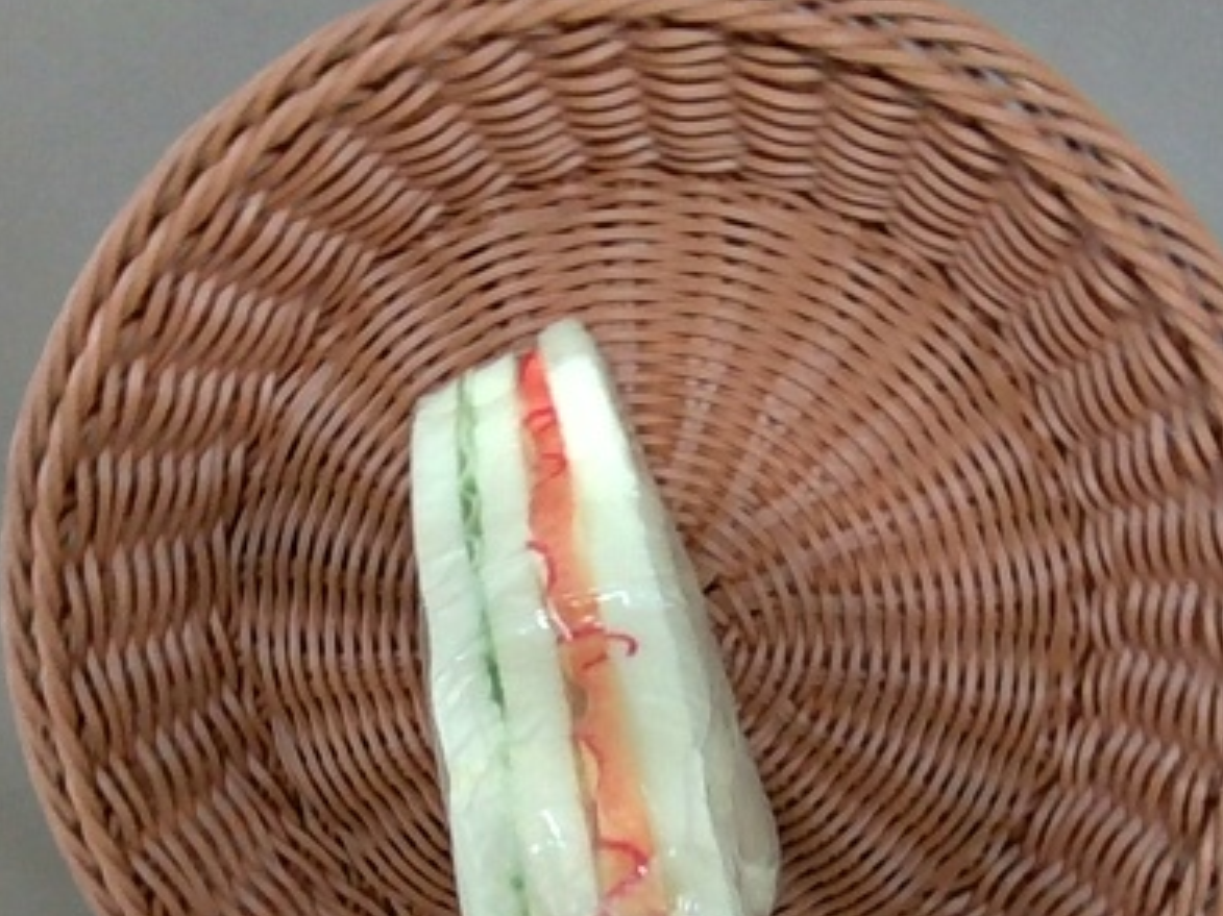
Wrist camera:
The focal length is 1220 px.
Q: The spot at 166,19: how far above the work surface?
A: It's 0.0 cm up.
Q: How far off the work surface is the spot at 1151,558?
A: Its height is 3.4 cm.
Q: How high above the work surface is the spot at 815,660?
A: It's 1.7 cm up.
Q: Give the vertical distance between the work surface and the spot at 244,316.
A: Its height is 3.2 cm.
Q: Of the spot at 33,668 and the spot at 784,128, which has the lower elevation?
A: It's the spot at 784,128.
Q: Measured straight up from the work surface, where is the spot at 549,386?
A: Its height is 5.2 cm.
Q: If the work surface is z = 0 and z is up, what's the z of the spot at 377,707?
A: It's 1.6 cm up.
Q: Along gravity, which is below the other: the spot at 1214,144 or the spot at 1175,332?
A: The spot at 1214,144 is lower.
